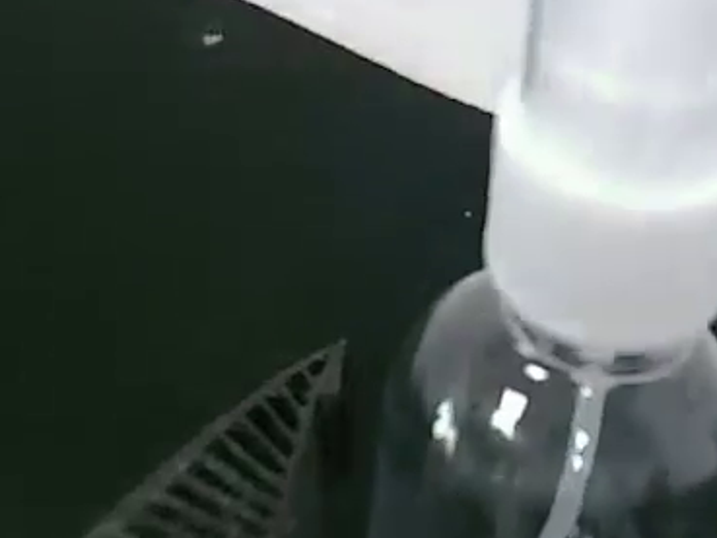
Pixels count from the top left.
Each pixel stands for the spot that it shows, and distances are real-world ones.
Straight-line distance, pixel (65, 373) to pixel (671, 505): 6.0 inches.
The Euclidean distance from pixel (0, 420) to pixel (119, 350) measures 1.1 inches.
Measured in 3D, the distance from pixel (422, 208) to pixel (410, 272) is 1.0 inches.
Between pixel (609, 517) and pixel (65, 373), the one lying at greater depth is pixel (65, 373).
